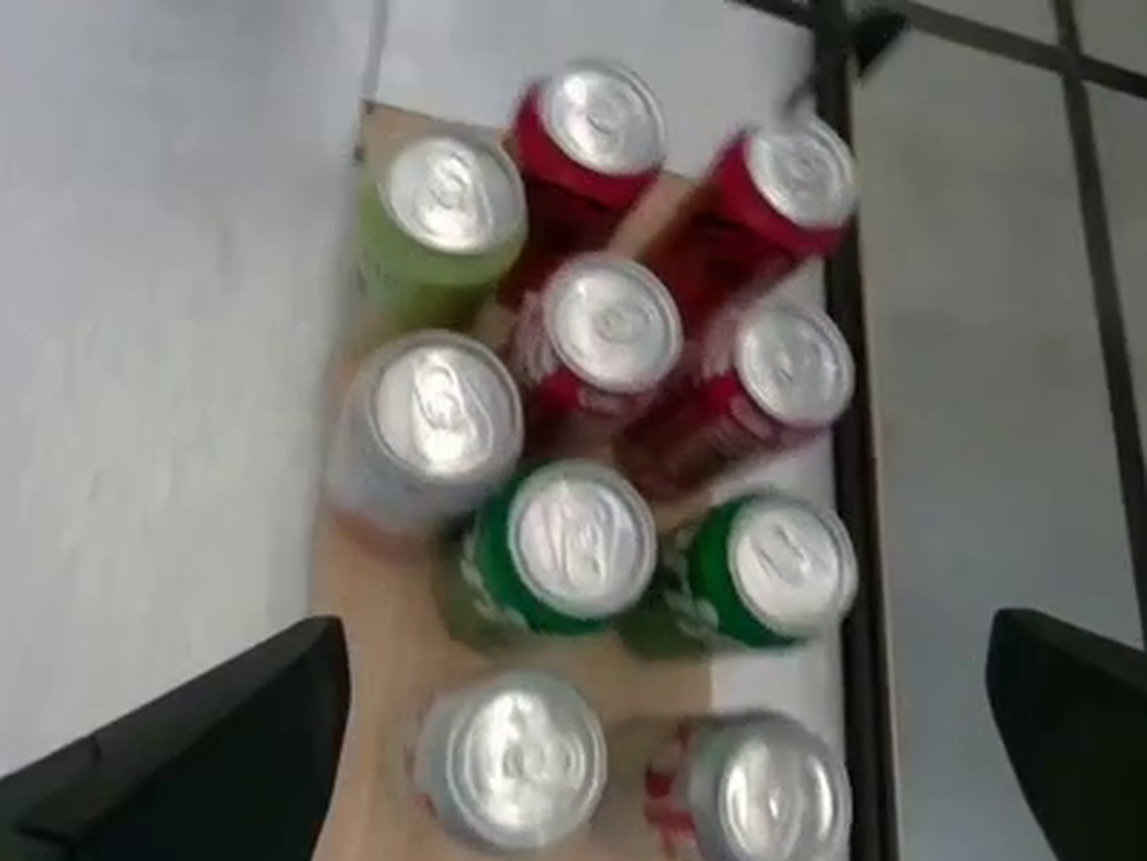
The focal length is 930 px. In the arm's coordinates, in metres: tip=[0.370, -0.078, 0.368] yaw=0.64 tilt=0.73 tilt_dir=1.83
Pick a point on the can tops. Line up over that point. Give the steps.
Can tops: pixel (587, 544)
Going straight down, the gripper lands at: (380, 774)
Error right in the picture ≈ 0.057 m
Error up in the picture ≈ 0.078 m
Picture right, in the arm's axes = (cos(yaw), sin(yaw)) = (cos(0.64), sin(0.64)) = (0.802, 0.597)
Picture up, in the arm's axes = (-sin(yaw), cos(yaw)) = (-0.597, 0.802)
Move = error right × picture right + error up × picture up = 0.057 × (0.802, 0.597) + 0.078 × (-0.597, 0.802) = (-0.001, 0.097) m
New position = tip + move = (0.370, -0.078) + (-0.001, 0.097) = (0.369, 0.019) m
Distance to move = √((-0.001)² + 0.097²) = 0.097 m
Lined up before moving (within 0.02 m)? 0.097 ≥ 0.02, so no
